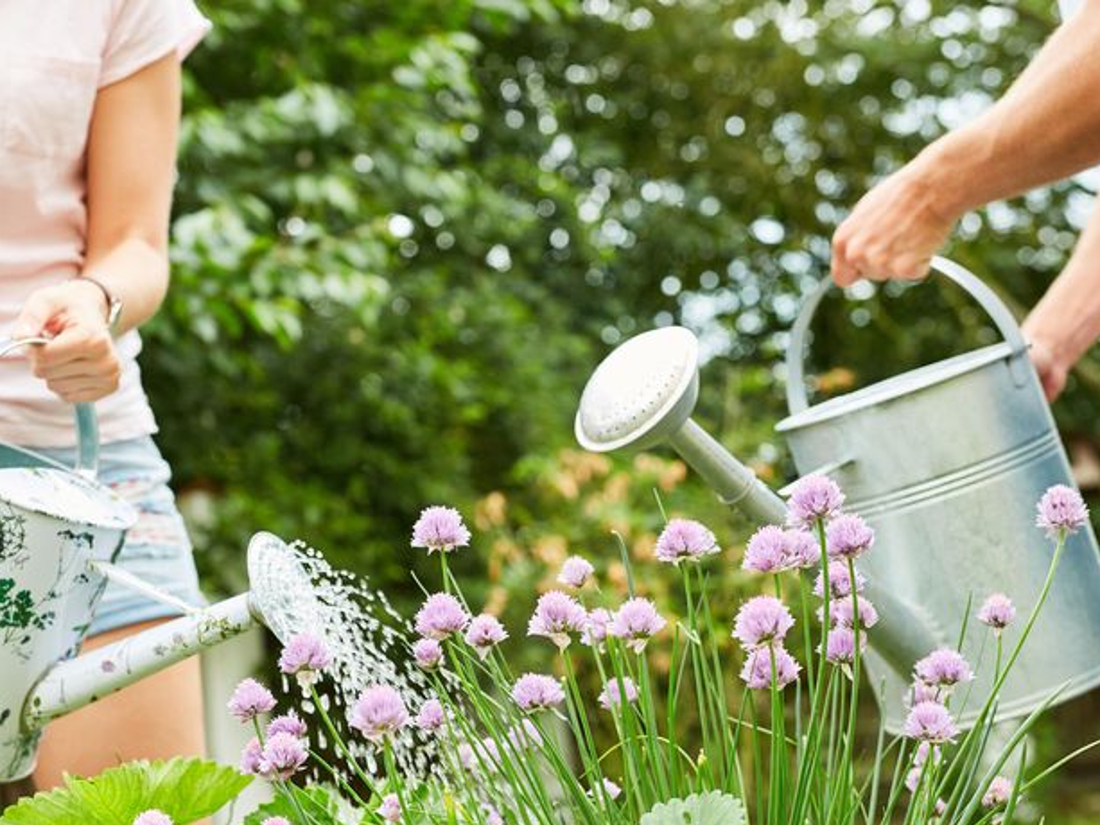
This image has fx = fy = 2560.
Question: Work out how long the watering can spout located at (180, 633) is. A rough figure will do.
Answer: roughly 0.2 m

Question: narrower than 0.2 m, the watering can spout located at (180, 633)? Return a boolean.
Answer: true

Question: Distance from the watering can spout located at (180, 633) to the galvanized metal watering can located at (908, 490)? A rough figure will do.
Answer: roughly 0.6 m

